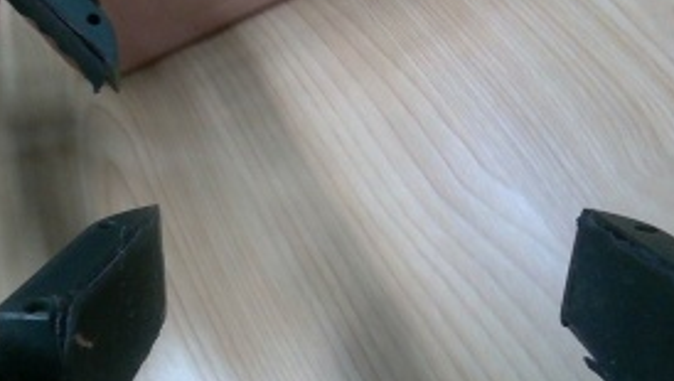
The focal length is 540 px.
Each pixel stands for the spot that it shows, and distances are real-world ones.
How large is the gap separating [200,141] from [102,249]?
6.00 inches

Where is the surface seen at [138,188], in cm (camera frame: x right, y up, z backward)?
(-8.2, 0.1, -21.7)

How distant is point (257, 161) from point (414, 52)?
3.12 inches

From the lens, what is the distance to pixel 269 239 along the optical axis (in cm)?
19.2

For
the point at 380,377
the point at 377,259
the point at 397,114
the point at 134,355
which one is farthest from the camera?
the point at 397,114

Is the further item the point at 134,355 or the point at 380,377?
the point at 380,377

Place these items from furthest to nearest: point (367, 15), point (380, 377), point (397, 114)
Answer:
1. point (367, 15)
2. point (397, 114)
3. point (380, 377)

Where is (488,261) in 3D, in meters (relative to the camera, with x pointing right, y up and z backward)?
(0.048, -0.023, -0.173)

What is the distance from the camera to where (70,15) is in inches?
5.01

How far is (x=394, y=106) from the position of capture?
8.39 inches

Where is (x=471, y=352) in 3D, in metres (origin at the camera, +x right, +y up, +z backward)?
(0.040, -0.048, -0.159)

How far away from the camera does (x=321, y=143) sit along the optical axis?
0.210 m

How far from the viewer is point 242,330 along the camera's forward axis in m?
0.176

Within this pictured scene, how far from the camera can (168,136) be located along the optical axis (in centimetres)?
22.9

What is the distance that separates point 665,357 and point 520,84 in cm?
14.8

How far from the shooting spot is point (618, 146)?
0.610 feet

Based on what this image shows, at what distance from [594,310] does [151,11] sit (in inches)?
8.31

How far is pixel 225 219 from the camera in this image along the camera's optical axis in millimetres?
200

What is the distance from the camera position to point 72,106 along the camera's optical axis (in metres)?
0.251

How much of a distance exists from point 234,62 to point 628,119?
0.525ft

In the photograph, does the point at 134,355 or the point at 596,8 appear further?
the point at 596,8

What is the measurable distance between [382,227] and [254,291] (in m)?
0.049

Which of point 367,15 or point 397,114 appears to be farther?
point 367,15
